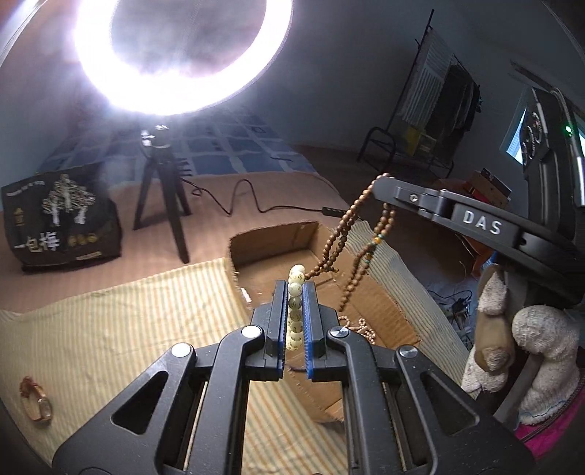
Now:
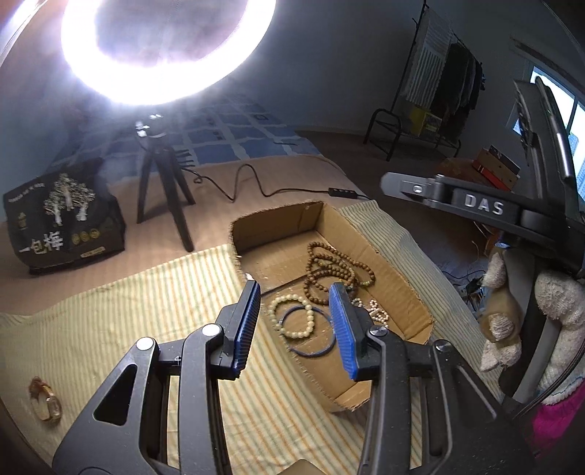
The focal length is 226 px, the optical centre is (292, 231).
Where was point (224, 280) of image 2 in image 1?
[219, 293]
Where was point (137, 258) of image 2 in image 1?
[133, 265]
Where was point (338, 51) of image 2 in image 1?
[339, 68]
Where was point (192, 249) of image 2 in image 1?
[188, 261]
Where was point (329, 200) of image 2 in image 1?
[323, 220]
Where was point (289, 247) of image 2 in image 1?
[282, 264]
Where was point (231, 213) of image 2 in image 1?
[227, 227]
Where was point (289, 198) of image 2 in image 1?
[284, 217]
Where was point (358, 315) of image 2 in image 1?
on the gripper
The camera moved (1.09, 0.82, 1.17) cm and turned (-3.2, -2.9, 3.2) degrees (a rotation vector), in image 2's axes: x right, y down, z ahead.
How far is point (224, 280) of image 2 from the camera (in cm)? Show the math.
Match in image 1: (219, 293)
Lens distortion: small
With the camera's turn undone = (219, 293) rotated by (3.2, 2.9, -3.2) degrees = (235, 282)
Disparity in x = 235 - 224 = 11 px
Pixels from centre = 235 - 292 = -57 px
Depth = (focal length * move right - pixels from centre * move ahead) / disparity = (226 * 1.09 - (-57) * 1.17) / 11 = (246.34 - (-66.69)) / 11 = 313.03 / 11 = 28.5 cm
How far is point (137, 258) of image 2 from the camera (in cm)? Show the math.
Match in image 1: (133, 265)
Lens distortion: too large to triangulate
Estimated depth ~ 28.6 cm
